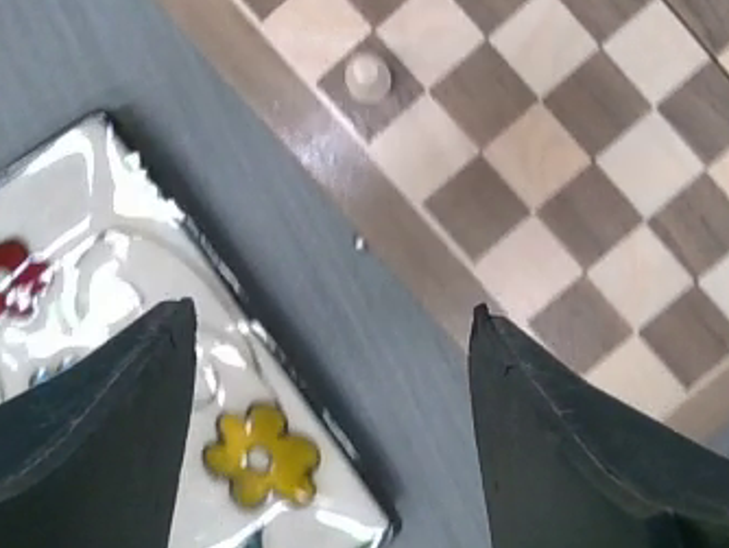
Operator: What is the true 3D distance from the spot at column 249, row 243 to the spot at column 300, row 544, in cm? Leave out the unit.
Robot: 12.5
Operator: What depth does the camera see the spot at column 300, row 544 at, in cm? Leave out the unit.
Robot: 35.5
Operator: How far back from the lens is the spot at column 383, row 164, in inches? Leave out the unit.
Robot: 12.8
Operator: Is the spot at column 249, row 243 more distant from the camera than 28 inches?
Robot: no
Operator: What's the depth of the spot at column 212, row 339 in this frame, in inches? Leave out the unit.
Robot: 13.6
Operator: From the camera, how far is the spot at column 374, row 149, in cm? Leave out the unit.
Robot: 32.4
